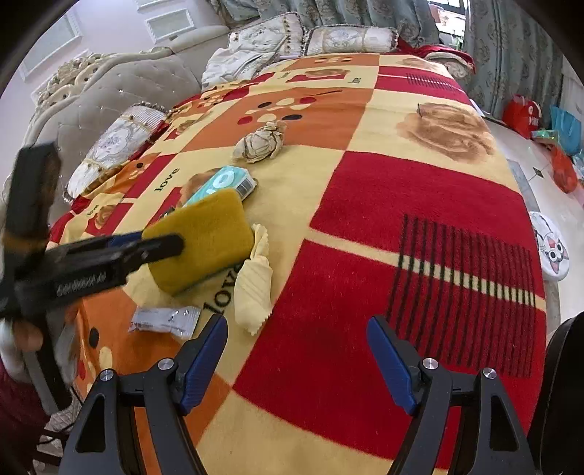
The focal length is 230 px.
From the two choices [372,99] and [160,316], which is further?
[372,99]

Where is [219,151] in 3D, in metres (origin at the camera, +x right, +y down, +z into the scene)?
(-0.120, -0.176, 0.322)

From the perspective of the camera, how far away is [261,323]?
15.0cm

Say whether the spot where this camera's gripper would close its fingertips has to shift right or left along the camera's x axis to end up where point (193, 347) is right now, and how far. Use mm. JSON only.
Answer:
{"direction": "left", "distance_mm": 44}

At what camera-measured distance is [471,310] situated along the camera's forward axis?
0.12 meters

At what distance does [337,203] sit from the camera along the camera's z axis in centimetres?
20.1

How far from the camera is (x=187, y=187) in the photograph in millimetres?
291

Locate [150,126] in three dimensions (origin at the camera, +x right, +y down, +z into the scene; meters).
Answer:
(-0.691, -0.639, 0.780)

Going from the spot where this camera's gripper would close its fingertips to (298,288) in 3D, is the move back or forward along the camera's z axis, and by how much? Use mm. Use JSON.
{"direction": "forward", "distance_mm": 39}

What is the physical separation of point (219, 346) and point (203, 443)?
101 millimetres

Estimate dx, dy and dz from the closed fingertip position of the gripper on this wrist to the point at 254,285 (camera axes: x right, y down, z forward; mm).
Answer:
(-30, -18, 32)

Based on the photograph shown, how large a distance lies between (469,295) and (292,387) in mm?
144

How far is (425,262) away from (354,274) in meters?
0.06

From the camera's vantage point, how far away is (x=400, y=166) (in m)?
0.21

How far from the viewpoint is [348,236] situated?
0.18m

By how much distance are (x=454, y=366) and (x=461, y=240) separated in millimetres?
103

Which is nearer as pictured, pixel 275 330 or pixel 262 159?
pixel 275 330

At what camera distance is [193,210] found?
0.565ft

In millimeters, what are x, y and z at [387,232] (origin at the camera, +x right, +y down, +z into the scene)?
(77, -23, 174)

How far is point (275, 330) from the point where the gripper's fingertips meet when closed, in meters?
0.03

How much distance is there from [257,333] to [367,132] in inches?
10.84

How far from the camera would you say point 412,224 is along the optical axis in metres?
0.17

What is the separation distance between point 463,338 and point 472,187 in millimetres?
158

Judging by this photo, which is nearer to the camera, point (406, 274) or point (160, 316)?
point (406, 274)

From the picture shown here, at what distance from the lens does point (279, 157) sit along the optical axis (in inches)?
10.37

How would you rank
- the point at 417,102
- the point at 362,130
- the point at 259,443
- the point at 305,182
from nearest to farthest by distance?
1. the point at 259,443
2. the point at 305,182
3. the point at 362,130
4. the point at 417,102

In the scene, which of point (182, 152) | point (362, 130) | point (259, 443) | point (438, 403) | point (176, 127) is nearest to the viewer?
point (438, 403)
